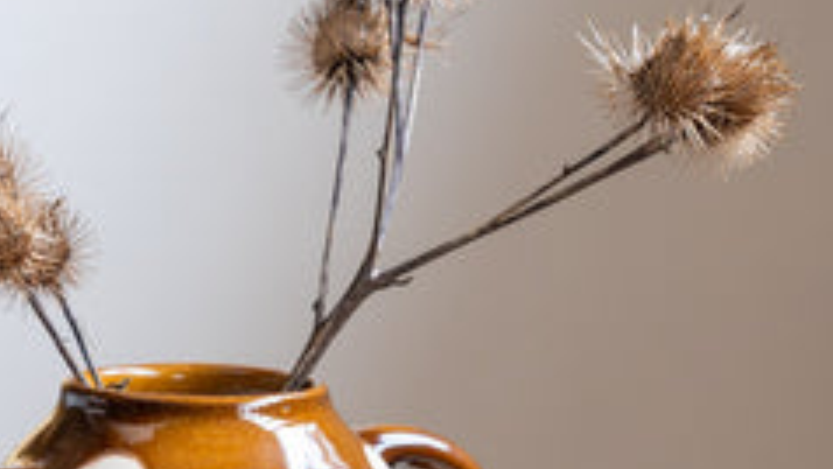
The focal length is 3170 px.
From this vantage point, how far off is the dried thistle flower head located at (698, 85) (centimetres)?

86.7 cm

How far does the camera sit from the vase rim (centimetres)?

92.2 cm

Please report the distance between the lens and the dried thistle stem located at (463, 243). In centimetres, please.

85.9 cm

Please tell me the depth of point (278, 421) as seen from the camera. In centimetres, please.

86.8 cm

